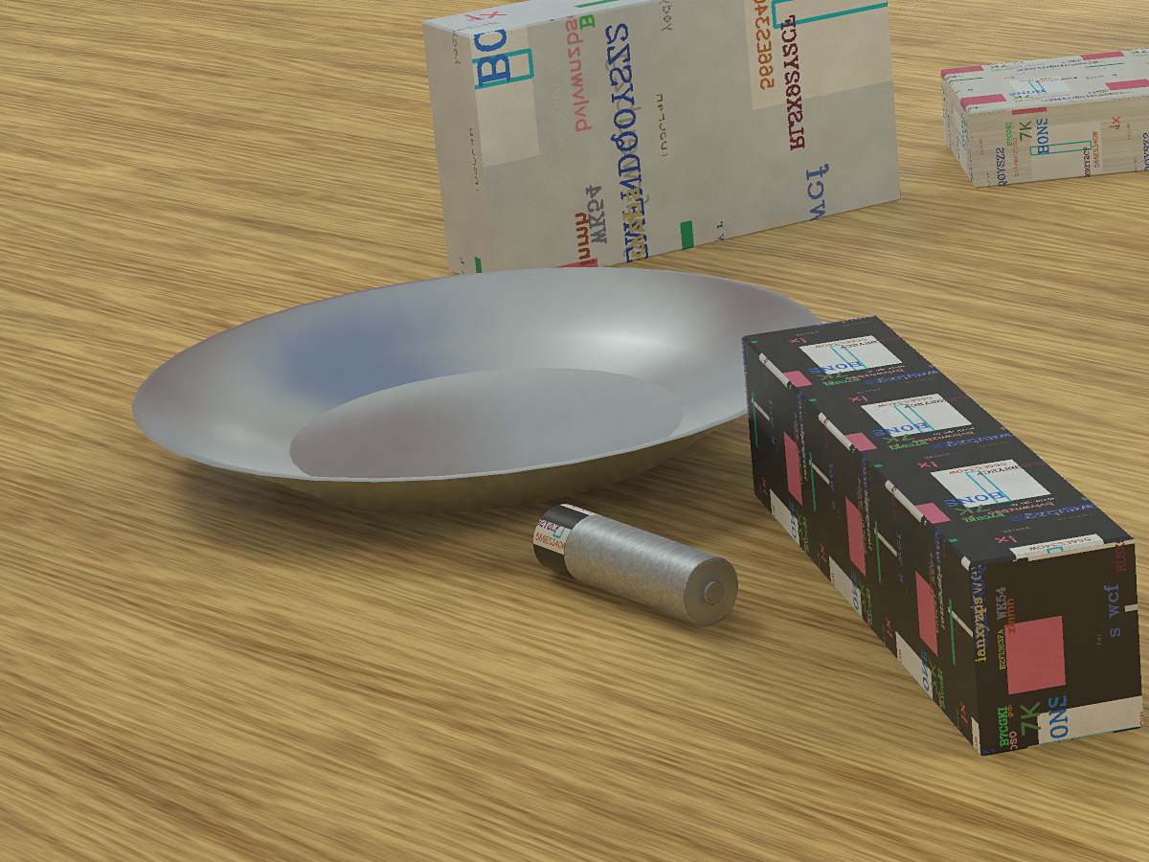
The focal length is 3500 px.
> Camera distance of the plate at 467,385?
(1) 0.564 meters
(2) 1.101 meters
2
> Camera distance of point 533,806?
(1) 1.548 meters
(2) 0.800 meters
2
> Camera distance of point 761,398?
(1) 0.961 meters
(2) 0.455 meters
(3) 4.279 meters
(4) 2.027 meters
1
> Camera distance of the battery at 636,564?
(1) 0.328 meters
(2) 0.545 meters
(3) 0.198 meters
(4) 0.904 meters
4
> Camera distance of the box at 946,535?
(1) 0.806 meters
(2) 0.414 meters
1
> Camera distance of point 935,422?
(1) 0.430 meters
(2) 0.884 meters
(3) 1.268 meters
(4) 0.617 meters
2
